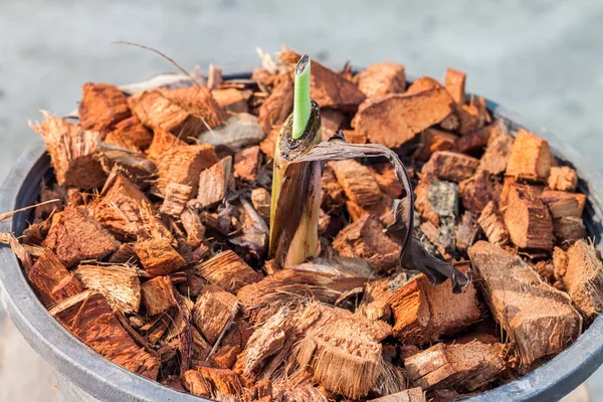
**Length of the straight line joining the reddish brown bark piece near [525, 304] and the spot at [503, 129]?**
They're about 15.3 cm apart.

**Judging from the image, how far is the plant stem near [302, 96] from the spot at [280, 334]?**
Roughly 10.9 cm in a straight line.

**From the camera's point of view, which is nearer: the reddish brown bark piece near [525, 304] or the spot at [503, 129]?**
That would be the reddish brown bark piece near [525, 304].

**Quick one: depth of the plant stem near [302, 96]?**
I'd estimate 47.2 cm.

**If I'm looking through this camera, how far away is the spot at [355, 265]?**
Close to 52.1 cm.

